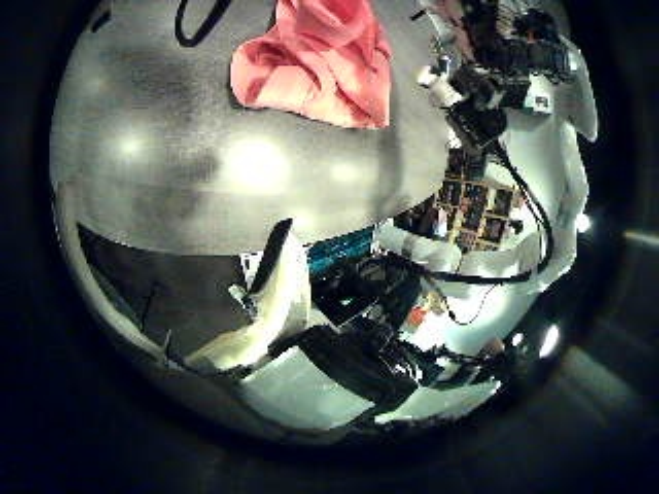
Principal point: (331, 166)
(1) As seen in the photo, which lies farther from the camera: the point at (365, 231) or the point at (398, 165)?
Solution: The point at (365, 231).
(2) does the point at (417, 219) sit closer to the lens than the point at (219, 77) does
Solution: No.
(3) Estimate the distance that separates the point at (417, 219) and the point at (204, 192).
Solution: Around 2723 mm.
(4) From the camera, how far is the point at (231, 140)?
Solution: Around 184 mm.
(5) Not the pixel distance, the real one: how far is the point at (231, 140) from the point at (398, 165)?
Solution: Around 432 mm.
